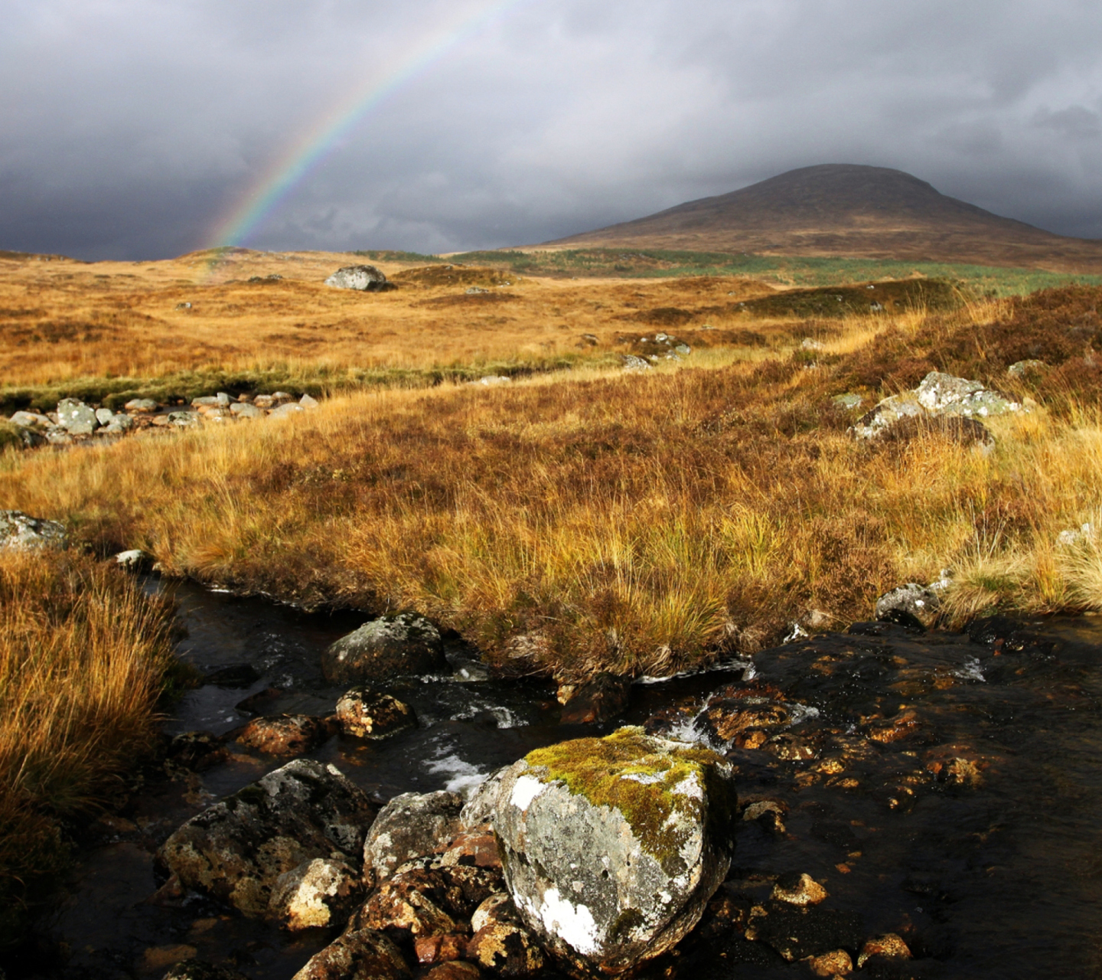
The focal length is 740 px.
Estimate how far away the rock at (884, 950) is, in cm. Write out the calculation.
Endpoints: (857, 961), (910, 952)
Physical size: about 18.7 cm
Size in pixels = sqrt((910 - 857)^2 + (961 - 952)^2) = 54 px
Depth = focal length * physical size / size in pixels = 740 * 18.7 / 54 = 256.3 cm
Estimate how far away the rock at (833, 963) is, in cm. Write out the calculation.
Endpoints: (811, 969), (851, 959)
Physical size: about 14.2 cm
Size in pixels = sqrt((851 - 811)^2 + (969 - 959)^2) = 41 px
Depth = focal length * physical size / size in pixels = 740 * 14.2 / 41 = 256.3 cm
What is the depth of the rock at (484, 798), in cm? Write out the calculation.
Endpoints: (502, 767), (482, 829)
Physical size: about 31.3 cm
Size in pixels = sqrt((502 - 482)^2 + (829 - 767)^2) = 65 px
Depth = focal length * physical size / size in pixels = 740 * 31.3 / 65 = 356.3 cm
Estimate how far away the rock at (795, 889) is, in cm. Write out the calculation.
Endpoints: (774, 883), (827, 896)
Physical size: about 21.1 cm
Size in pixels = sqrt((827 - 774)^2 + (896 - 883)^2) = 55 px
Depth = focal length * physical size / size in pixels = 740 * 21.1 / 55 = 283.9 cm
